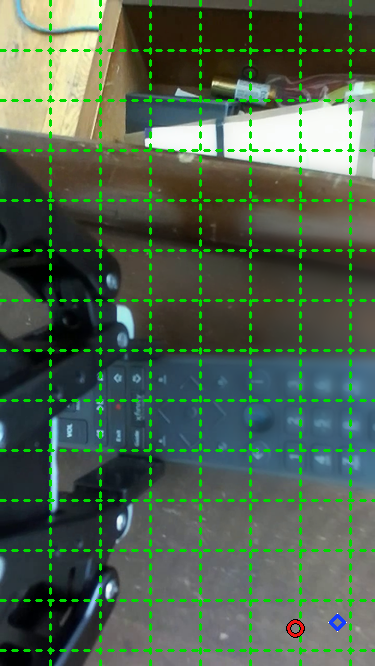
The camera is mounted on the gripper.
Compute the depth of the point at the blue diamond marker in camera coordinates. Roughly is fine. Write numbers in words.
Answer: seventeen centimetres
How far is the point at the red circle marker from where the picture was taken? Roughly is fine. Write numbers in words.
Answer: seventeen centimetres
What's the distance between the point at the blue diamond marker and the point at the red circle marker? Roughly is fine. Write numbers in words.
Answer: two centimetres
